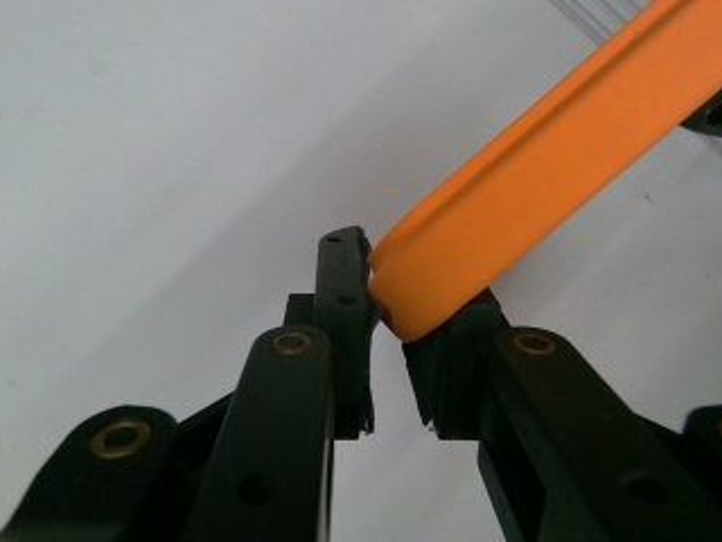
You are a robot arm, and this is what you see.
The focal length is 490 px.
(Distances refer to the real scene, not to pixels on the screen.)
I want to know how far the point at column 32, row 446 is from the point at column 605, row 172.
24.7 centimeters
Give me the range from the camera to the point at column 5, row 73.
23.2 centimeters
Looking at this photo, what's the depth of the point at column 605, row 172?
8.4 centimeters
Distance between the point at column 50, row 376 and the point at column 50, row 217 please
7.3 centimeters
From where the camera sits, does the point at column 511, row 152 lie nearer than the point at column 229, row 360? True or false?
true
